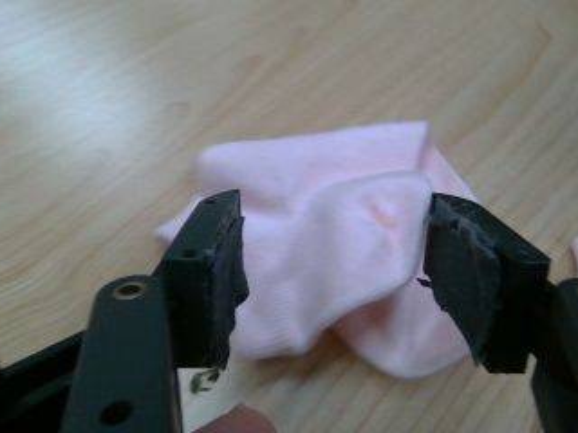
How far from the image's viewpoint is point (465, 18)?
0.748ft

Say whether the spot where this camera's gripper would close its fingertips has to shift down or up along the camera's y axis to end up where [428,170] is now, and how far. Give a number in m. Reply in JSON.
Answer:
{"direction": "up", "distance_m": 0.025}

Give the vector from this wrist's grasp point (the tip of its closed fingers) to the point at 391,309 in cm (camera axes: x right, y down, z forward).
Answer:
(1.8, 2.2, 0.5)

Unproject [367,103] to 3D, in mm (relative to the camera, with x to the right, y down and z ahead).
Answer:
(38, -54, 187)

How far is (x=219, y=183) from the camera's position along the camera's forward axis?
0.466 feet

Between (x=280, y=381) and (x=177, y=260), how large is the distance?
0.068 meters

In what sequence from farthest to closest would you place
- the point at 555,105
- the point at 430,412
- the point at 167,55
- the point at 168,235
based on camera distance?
the point at 167,55 → the point at 555,105 → the point at 168,235 → the point at 430,412

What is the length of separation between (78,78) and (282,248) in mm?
157

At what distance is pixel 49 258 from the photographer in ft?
0.464

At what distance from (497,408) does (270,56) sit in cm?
18.5

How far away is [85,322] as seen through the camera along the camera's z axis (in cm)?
12.8

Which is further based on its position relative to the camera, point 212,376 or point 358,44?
point 358,44

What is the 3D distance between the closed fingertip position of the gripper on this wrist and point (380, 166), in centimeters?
4.3

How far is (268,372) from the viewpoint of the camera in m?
0.118

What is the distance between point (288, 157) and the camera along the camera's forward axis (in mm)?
135

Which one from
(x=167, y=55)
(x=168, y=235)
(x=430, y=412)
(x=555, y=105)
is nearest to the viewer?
(x=430, y=412)

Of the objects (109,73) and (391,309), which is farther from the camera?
(109,73)

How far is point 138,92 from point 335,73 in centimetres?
9.9

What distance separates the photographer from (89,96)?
0.193 m

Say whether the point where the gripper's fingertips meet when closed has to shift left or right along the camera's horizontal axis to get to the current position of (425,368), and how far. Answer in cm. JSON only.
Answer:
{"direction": "right", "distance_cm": 2.9}

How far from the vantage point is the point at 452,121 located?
0.179 metres

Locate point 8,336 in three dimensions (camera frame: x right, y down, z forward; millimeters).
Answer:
(-90, 39, 126)

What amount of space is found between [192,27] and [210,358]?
0.212 m

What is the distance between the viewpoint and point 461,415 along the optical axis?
11.0 cm

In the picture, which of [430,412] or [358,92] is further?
[358,92]

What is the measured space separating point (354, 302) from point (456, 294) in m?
0.027

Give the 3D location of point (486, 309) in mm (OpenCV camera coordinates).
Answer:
(34, 16, 66)
